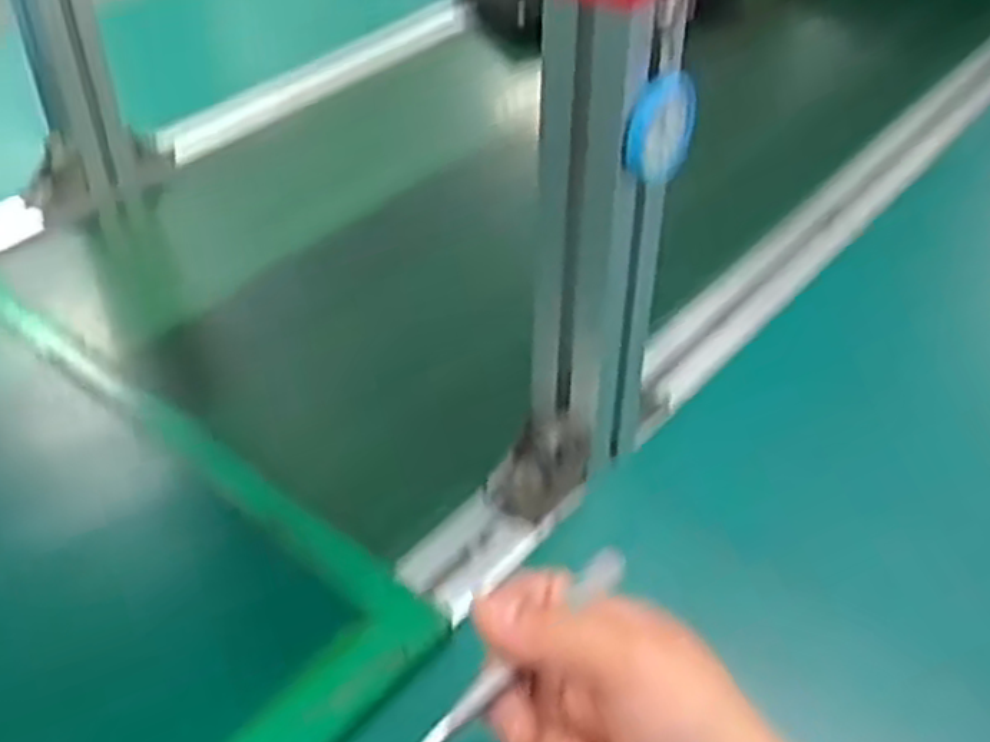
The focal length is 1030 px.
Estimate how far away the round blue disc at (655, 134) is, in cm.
42.1
